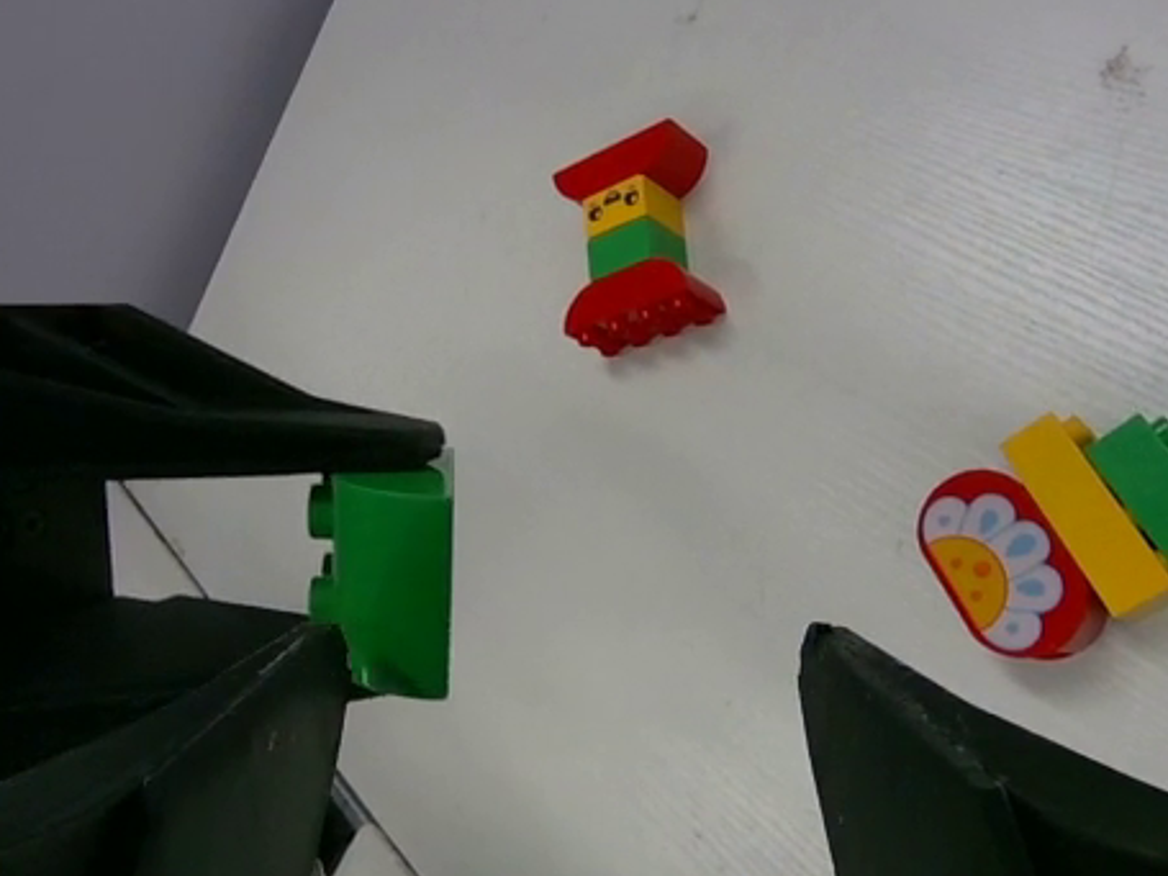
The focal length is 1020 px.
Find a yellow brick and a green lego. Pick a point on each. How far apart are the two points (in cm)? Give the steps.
Yellow brick: at (1128, 574), depth ≈ 29.1 cm
Green lego: at (381, 586), depth ≈ 15.1 cm
Offset in the image plane ≈ 19.0 cm
Depth offset = 29.1 - 15.1 = 14.0 cm
Straight-line distance = sqrt(offset in the image plane^2 + depth offset^2) = sqrt(19.0^2 + 14.0^2) = 23.6 cm
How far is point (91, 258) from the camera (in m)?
0.677
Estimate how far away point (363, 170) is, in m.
0.596
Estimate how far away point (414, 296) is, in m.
0.552
